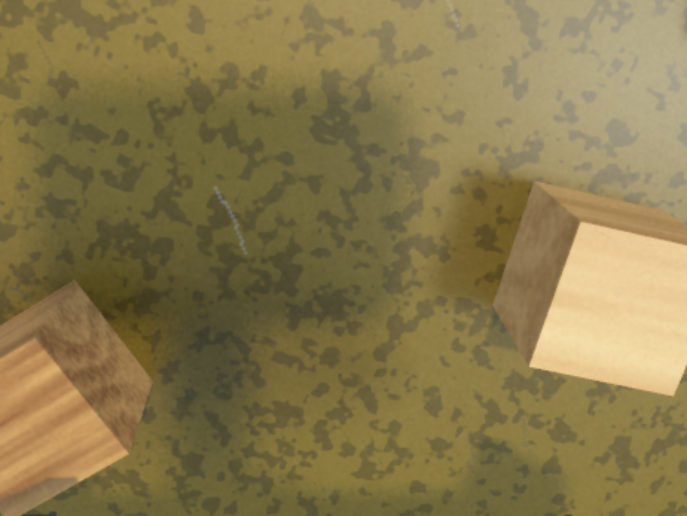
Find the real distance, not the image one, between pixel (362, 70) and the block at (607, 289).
~2.1 in
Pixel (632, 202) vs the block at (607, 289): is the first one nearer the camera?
nope
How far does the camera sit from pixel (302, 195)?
~5.8 in
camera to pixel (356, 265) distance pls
~6.0 in
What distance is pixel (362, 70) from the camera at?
~5.5 in
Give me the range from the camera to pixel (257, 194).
~5.7 in
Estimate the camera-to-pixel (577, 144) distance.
~5.8 in
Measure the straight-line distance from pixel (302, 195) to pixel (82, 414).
~2.1 in
